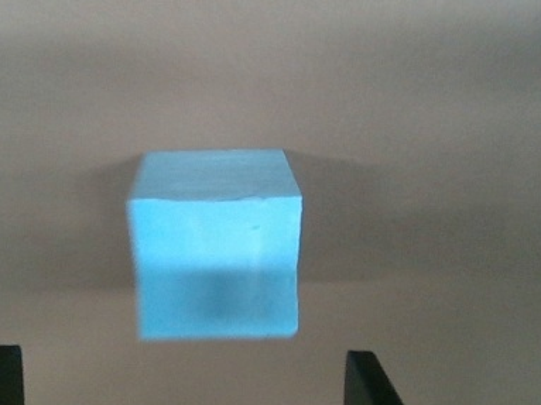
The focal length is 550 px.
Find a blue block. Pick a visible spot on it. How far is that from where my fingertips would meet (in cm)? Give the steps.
Where the fingertips would meet: pixel (184, 382), depth ≈ 16.4 cm
Blue block: pixel (216, 215), depth ≈ 18.2 cm
Ahead = object depth - fingertip depth = 18.2 - 16.4 = 1.8 cm
Right of the fingertips ≈ 1.0 cm
Down from the fingertips ≈ -4.9 cm
Distance = √(ahead² + right² + down²) = √(1.8² + 1.0² + (-4.9)²) = 5.3 cm
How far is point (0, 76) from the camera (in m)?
0.23
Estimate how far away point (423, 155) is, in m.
0.24
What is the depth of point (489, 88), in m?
0.23
